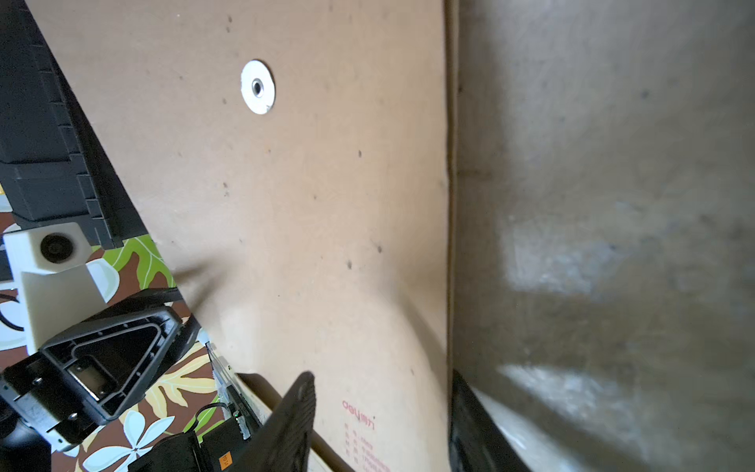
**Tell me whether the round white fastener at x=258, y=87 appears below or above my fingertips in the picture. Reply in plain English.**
The round white fastener at x=258, y=87 appears above the fingertips in the picture.

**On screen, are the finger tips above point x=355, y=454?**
Yes.

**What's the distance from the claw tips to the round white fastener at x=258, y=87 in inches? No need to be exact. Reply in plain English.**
Roughly 5 in.

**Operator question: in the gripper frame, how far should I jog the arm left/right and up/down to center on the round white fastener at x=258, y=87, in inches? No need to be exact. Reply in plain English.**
You'd move 2 in to the left and 4 in up.

